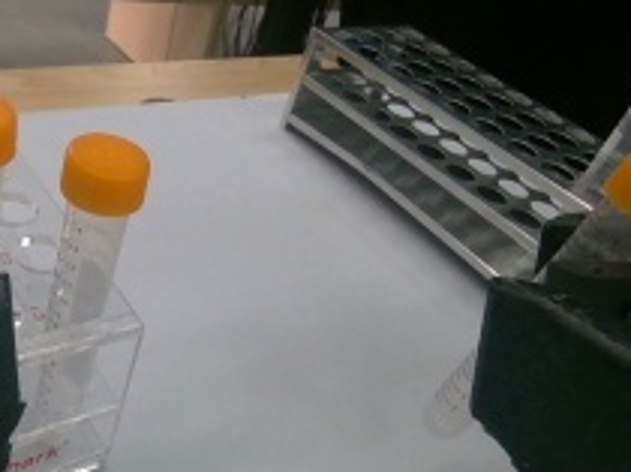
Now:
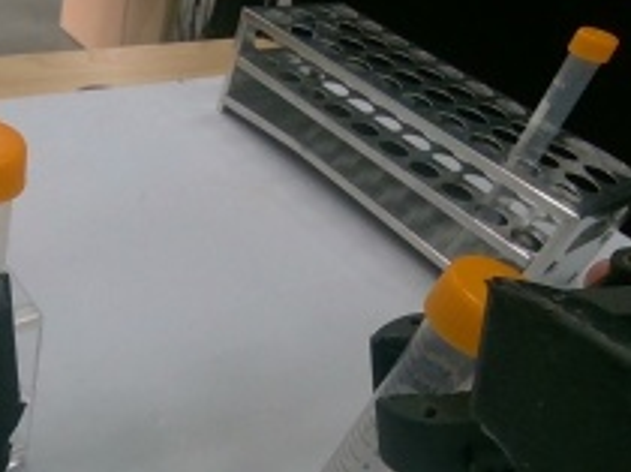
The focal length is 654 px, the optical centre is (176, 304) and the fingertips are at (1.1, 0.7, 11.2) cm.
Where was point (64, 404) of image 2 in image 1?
[148, 410]
